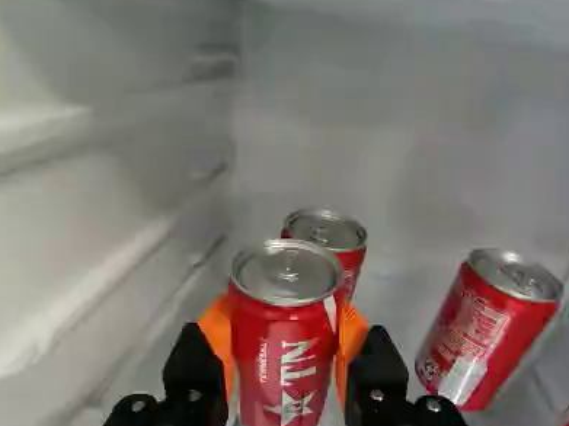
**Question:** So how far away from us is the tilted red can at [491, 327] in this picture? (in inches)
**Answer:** approximately 7.8 in

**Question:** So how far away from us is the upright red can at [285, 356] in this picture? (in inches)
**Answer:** approximately 6.1 in

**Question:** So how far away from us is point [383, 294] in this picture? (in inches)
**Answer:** approximately 15.7 in

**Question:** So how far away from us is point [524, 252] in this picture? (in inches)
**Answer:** approximately 13.7 in

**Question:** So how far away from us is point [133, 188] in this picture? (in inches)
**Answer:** approximately 8.2 in

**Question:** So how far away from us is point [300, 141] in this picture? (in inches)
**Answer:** approximately 14.1 in

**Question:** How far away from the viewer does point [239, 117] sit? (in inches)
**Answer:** approximately 14.2 in

